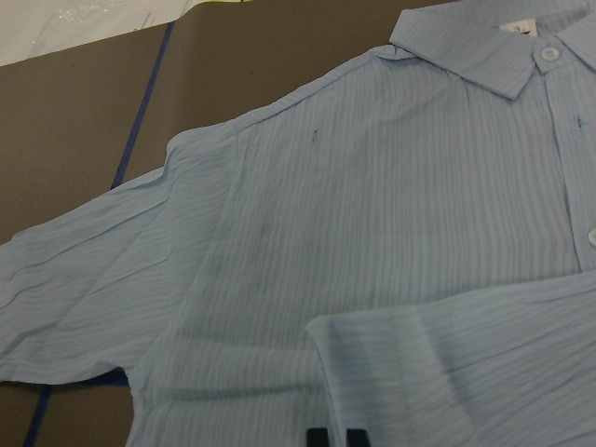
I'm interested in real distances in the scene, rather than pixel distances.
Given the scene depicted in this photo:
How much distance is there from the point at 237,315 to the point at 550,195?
215 millimetres

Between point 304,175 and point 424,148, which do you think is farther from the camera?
point 304,175

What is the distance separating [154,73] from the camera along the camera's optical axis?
471 mm

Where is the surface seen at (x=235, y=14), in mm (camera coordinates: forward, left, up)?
(473, 70, 228)

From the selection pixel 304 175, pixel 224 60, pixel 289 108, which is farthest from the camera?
pixel 224 60

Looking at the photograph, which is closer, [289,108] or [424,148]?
[424,148]

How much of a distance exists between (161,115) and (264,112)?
4.60 inches

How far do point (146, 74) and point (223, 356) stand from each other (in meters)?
0.336

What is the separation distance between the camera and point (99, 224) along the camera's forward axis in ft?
1.252

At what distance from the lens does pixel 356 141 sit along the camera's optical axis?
1.094 feet

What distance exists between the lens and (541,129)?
0.289m

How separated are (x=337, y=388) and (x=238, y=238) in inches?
5.44

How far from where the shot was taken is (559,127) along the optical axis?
0.284m

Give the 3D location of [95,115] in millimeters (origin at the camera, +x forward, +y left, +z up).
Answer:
(468, 222, 116)

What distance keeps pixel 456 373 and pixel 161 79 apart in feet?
1.316

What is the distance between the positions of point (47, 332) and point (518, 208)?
0.357 metres

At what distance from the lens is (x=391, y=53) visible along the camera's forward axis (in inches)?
14.30

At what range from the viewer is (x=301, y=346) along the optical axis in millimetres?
269

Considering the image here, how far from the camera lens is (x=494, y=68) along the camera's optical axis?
1.063 feet

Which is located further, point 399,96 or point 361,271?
point 399,96

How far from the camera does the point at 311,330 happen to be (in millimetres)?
255

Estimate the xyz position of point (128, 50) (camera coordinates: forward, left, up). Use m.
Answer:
(0.511, 0.203, 0.204)

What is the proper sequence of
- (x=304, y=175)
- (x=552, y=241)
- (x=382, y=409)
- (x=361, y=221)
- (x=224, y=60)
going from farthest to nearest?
(x=224, y=60)
(x=304, y=175)
(x=361, y=221)
(x=552, y=241)
(x=382, y=409)
